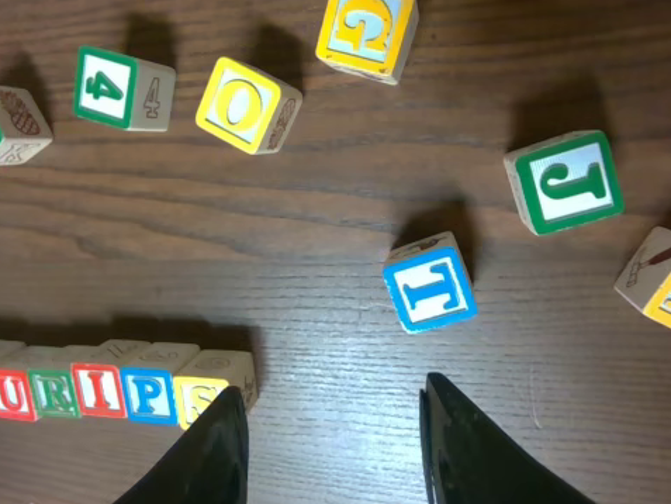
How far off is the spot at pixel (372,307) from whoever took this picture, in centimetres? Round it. 22 cm
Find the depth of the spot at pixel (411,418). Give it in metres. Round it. 0.23 m
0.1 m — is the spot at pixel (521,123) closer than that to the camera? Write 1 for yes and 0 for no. 0
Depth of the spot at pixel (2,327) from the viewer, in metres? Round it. 0.28 m
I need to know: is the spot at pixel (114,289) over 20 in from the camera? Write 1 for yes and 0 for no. 0
